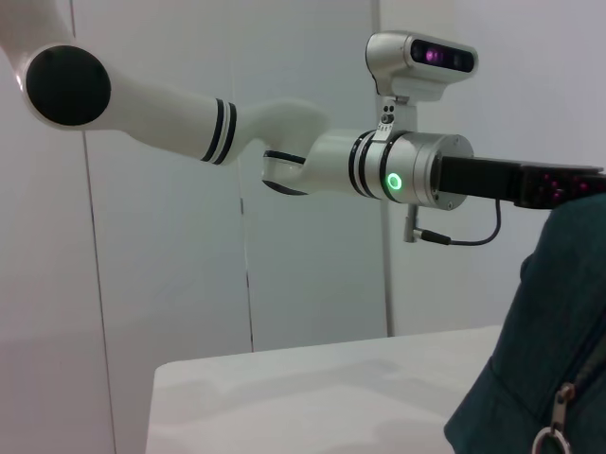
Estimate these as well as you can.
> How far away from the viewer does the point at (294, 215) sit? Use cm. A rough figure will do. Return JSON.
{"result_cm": 126}
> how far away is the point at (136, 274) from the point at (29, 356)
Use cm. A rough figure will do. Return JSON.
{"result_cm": 29}
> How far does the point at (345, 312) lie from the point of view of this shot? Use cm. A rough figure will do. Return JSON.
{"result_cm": 133}
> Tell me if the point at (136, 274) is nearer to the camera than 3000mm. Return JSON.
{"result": true}
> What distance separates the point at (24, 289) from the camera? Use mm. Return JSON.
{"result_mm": 1218}
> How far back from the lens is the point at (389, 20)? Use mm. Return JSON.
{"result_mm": 1155}
